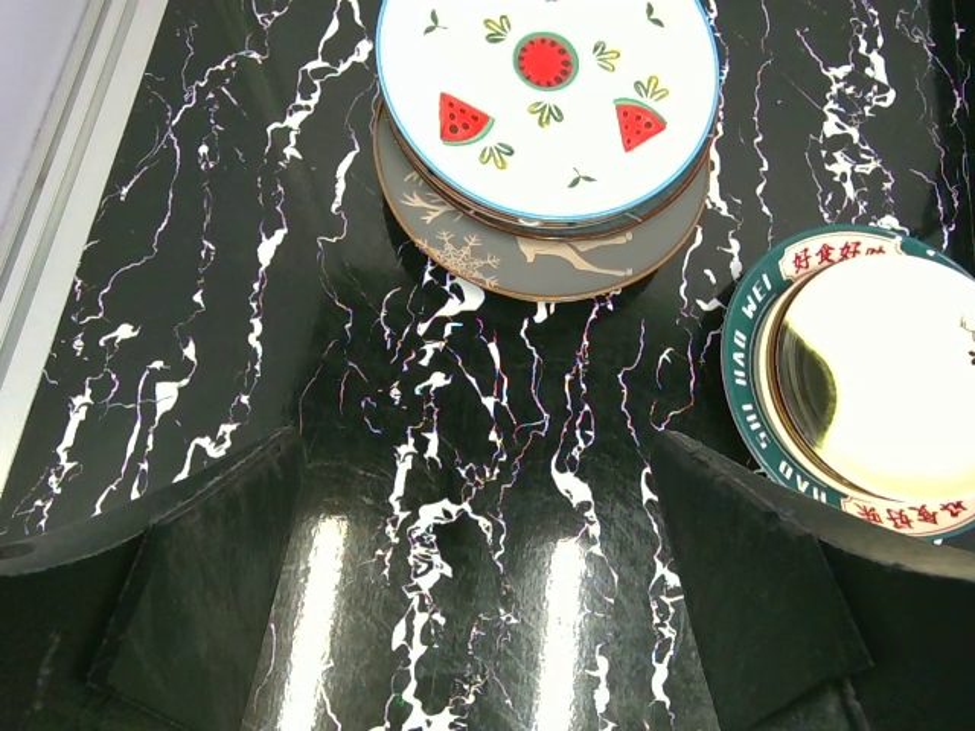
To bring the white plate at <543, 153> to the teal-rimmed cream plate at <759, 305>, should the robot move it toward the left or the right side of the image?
right
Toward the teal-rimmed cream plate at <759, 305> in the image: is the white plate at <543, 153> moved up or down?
down
